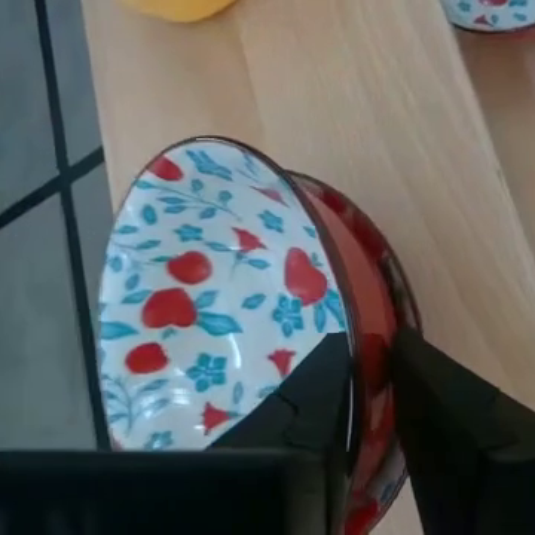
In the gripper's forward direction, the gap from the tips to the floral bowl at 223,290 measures 5.2 centimetres.
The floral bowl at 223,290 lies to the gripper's left.
